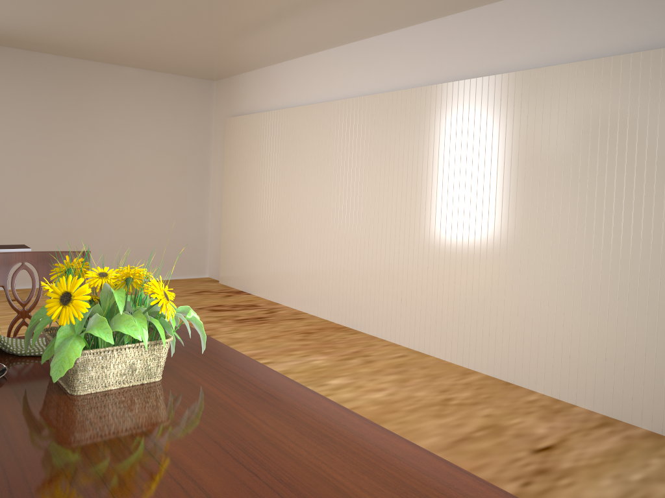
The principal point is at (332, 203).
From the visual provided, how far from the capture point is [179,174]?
6926 millimetres

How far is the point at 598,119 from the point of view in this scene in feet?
10.4

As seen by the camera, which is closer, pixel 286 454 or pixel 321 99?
pixel 286 454

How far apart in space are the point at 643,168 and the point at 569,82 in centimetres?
67

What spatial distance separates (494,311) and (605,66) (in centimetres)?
161

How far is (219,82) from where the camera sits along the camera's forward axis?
7064 mm

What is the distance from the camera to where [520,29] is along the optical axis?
3664mm

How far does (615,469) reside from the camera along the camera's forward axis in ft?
8.15

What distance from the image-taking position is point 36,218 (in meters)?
6.00

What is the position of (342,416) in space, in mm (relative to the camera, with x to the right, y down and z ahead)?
(17, 367, 986)

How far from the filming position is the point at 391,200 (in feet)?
14.7

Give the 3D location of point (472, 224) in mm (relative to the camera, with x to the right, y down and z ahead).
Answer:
(937, 144, 3844)

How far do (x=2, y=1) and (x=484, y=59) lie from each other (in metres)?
3.54

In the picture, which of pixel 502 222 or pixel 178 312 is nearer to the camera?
pixel 178 312

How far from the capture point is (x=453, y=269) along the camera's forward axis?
156 inches

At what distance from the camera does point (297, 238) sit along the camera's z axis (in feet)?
18.0

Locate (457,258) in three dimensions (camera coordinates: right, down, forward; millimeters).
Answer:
(857, 380, 3937)

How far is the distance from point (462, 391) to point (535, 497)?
1168mm

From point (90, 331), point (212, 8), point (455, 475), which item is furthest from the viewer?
point (212, 8)

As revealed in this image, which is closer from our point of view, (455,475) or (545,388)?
(455,475)

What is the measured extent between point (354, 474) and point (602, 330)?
2.77 metres

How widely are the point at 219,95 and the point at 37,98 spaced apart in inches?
79.1

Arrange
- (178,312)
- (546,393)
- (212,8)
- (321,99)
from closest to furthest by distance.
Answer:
(178,312) < (546,393) < (212,8) < (321,99)
